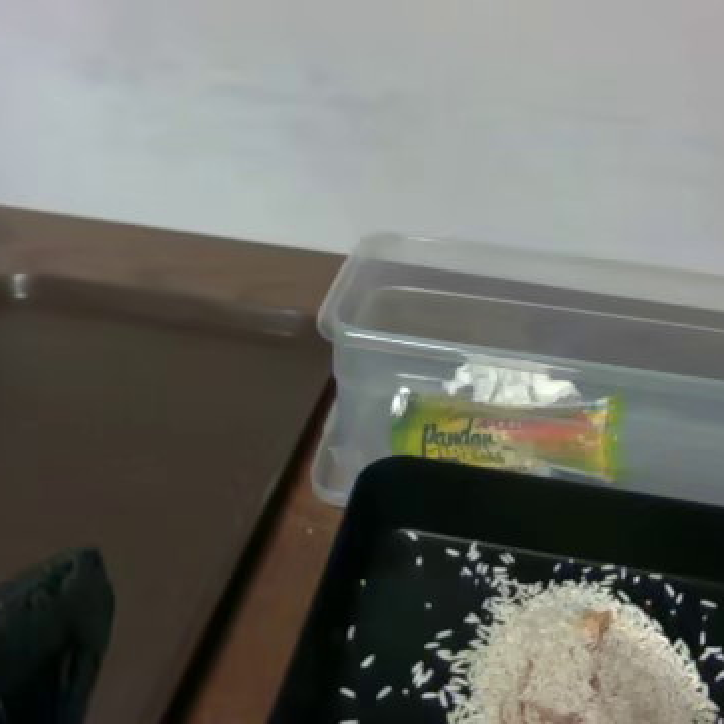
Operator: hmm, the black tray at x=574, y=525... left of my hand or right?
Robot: right
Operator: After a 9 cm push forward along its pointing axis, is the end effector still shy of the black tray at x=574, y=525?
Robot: yes
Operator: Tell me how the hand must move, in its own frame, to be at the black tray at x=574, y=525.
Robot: 7.2 cm right; 12.7 cm down; 17.5 cm forward
